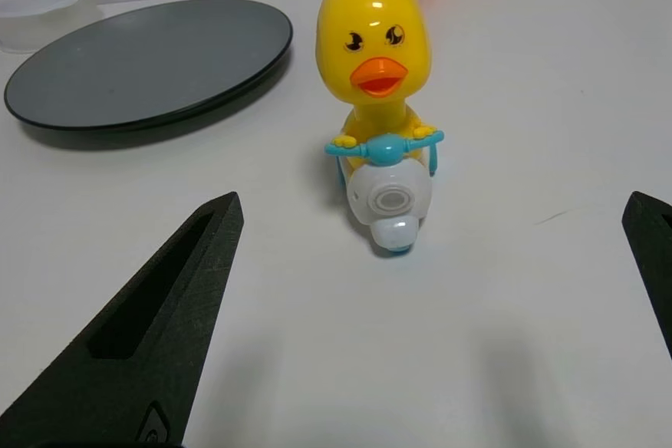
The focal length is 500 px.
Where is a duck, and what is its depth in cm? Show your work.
Pixel: (372, 35)
Edges: (316, 54), (428, 40)
Apparent span = √((428 − 316)² + (54 − 40)²) = 113 px
Actual span ≈ 4.6 cm
Distance = focal length × actual span ÷ apparent span = 500 × 4.6 ÷ 113 = 20.4 cm
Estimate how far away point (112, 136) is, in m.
0.358
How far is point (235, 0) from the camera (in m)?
0.485
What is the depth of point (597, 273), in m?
0.224
